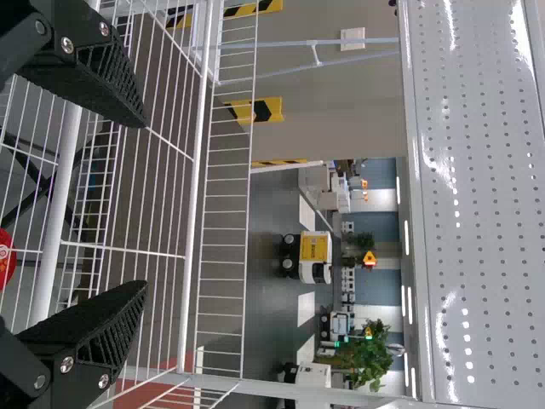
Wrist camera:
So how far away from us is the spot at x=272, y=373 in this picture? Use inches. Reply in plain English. The distance from the camera to the spot at x=272, y=373 is 170.8 inches.
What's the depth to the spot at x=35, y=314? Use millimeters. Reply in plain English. The camera is separated from the spot at x=35, y=314 by 302 millimeters.
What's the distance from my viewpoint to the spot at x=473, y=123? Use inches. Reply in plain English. The depth of the spot at x=473, y=123 is 18.9 inches.
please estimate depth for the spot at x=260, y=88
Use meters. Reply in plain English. In camera coordinates, the spot at x=260, y=88 has a depth of 1.763 meters.
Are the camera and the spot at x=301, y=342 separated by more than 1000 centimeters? Nope
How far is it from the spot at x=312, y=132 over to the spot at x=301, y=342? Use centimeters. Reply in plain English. The distance of the spot at x=312, y=132 from the spot at x=301, y=342 is about 497.2 centimeters.
